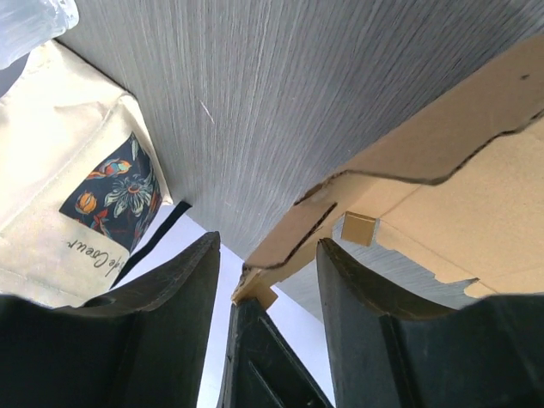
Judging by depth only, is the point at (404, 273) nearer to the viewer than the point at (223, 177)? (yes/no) yes
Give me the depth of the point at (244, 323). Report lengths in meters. 0.205m
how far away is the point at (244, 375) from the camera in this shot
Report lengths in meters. 0.199m
